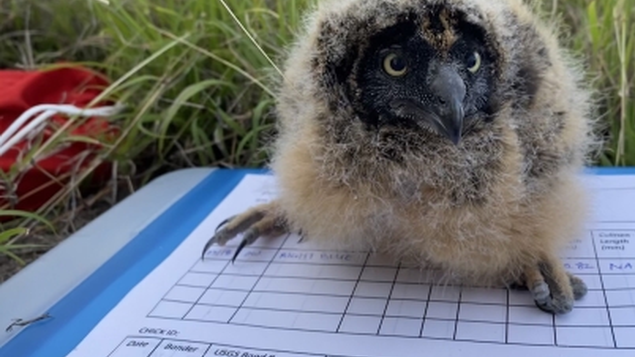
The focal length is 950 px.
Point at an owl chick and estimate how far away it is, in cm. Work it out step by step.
Location: (432, 133)
Edge pixels: (299, 38), (583, 285)
Size in the image = sqrt((583 - 299)^2 + (285 - 38)^2) = 376 px
Actual size: about 12.8 cm
Distance = focal length * actual size / size in the image = 950 * 12.8 / 376 = 32.3 cm
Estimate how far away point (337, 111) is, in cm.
32.5
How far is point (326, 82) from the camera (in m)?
0.325
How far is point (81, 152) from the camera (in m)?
0.440
